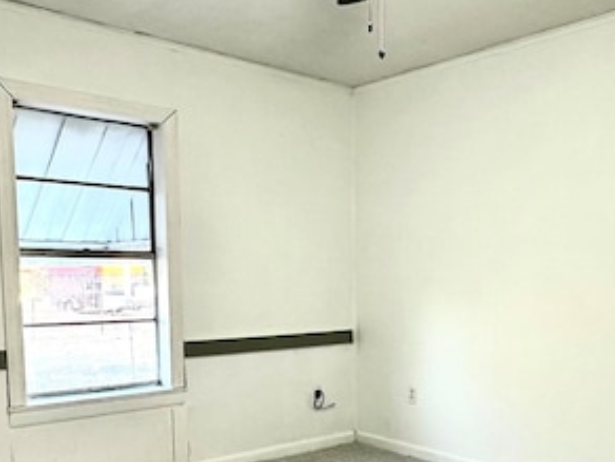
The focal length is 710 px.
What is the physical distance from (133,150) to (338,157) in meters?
1.43

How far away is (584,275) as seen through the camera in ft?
11.9

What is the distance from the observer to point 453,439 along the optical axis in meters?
4.25

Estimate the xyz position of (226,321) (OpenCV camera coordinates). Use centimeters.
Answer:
(-50, 58, 442)

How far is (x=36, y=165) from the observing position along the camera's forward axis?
3937mm

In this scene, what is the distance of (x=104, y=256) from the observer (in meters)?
4.12

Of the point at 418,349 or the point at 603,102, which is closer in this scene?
the point at 603,102

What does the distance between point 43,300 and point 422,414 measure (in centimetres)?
238

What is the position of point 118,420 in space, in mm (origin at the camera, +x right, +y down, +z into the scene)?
(-1049, 1067, 3931)

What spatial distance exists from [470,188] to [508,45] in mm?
809

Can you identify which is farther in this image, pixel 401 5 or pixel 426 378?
pixel 426 378

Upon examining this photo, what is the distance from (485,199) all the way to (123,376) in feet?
7.74

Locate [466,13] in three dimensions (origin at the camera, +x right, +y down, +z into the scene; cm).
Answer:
(80, -106, 369)

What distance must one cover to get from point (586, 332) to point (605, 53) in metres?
1.40

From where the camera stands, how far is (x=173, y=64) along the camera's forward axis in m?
4.30

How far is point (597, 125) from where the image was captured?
11.9 ft

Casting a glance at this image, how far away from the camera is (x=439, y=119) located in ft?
14.7

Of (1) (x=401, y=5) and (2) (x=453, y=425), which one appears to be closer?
(1) (x=401, y=5)

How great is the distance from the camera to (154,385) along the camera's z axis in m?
4.19

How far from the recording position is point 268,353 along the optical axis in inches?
181

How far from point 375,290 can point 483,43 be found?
1721mm
